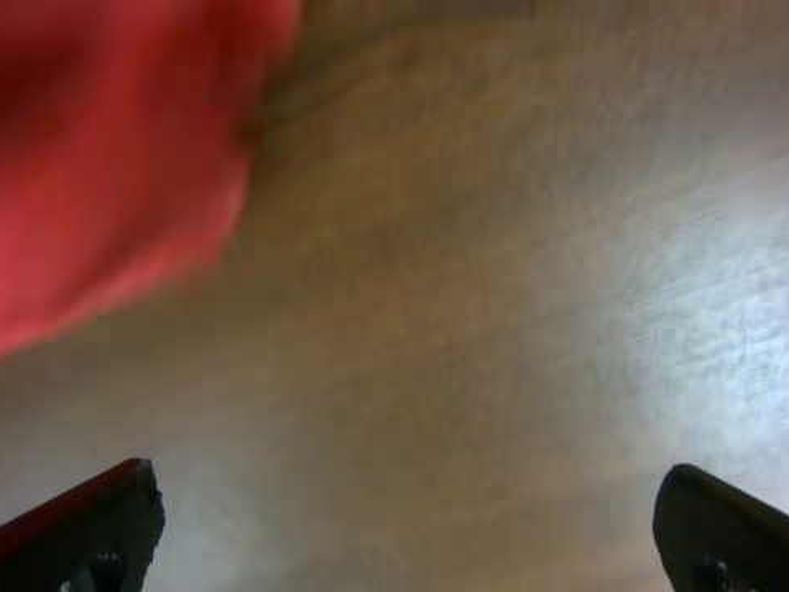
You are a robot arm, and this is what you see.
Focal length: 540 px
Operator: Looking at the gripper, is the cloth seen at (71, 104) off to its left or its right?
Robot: Left
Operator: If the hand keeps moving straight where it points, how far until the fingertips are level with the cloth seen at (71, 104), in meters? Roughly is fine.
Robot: About 0.12 m
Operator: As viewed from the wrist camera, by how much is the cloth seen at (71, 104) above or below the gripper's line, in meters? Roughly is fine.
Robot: Up by 0.05 m
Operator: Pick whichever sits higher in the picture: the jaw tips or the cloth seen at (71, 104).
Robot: The cloth seen at (71, 104)
